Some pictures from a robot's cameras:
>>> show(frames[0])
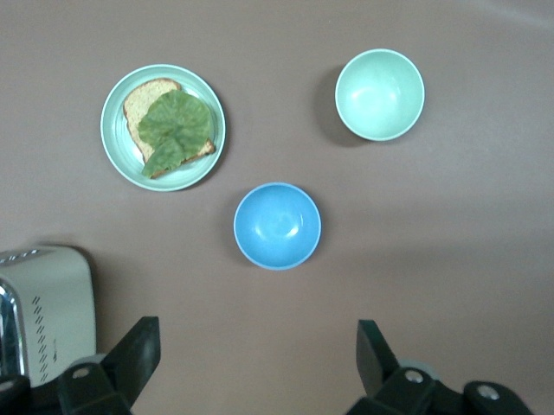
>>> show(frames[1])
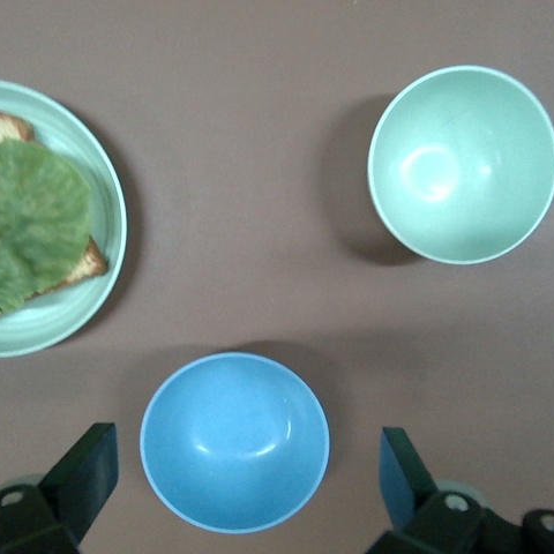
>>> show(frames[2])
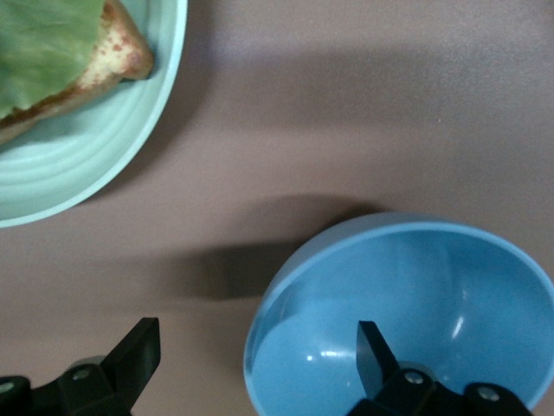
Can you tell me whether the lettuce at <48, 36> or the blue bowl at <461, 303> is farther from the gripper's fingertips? lettuce
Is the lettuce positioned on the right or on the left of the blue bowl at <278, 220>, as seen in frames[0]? left
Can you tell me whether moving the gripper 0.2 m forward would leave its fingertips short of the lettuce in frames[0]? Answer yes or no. yes
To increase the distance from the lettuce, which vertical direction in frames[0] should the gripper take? down
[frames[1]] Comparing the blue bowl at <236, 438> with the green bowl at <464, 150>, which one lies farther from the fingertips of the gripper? green bowl
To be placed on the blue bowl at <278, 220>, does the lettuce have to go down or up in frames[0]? down
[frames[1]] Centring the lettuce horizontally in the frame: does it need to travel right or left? right
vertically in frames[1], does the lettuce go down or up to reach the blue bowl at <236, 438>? down
